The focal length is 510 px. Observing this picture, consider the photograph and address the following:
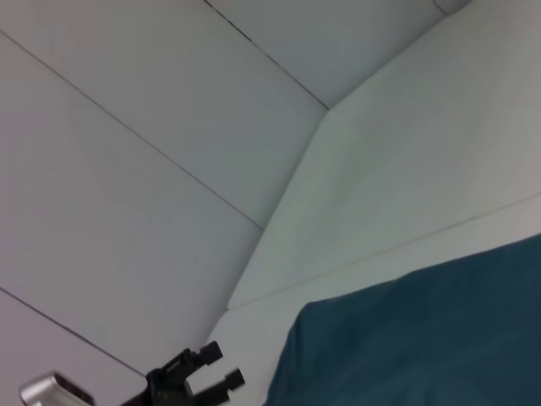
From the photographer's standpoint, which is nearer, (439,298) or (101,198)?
(439,298)

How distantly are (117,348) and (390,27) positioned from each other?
0.817 metres

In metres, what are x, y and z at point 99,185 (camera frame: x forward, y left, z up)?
(0.968, 0.331, 0.037)

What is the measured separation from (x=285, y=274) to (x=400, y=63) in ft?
1.698

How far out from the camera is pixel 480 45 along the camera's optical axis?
77.3 centimetres

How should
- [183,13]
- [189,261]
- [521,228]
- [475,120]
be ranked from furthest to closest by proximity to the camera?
[183,13] > [189,261] > [475,120] > [521,228]

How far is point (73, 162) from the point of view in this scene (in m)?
0.957

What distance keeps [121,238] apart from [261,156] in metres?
0.372

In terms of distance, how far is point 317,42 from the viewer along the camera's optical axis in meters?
1.151

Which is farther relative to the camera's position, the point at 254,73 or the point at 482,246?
the point at 254,73

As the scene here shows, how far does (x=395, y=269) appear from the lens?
573 millimetres

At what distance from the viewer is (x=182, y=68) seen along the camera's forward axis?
1.119 meters

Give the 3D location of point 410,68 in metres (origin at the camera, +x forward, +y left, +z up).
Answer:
(0.984, -0.258, 0.263)

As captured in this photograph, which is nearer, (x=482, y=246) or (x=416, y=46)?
(x=482, y=246)

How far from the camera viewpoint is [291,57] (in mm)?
1209

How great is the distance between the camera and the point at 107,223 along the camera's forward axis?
3.132 ft

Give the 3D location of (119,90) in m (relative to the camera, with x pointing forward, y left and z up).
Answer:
(1.039, 0.314, 0.231)

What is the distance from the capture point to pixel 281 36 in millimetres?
1170

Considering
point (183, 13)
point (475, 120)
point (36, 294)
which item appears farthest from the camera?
point (183, 13)

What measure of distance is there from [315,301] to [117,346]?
41.7 cm

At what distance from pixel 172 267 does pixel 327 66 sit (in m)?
0.582

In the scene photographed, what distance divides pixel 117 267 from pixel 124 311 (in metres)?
0.081

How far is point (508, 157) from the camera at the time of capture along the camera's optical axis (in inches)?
20.84
